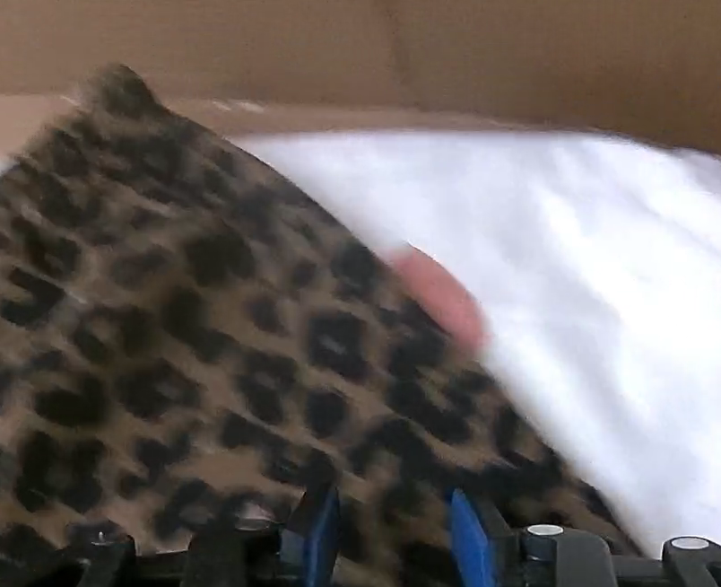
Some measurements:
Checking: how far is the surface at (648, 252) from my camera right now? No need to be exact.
19 centimeters.
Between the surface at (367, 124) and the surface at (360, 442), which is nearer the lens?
The surface at (360, 442).
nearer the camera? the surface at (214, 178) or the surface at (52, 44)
The surface at (214, 178).
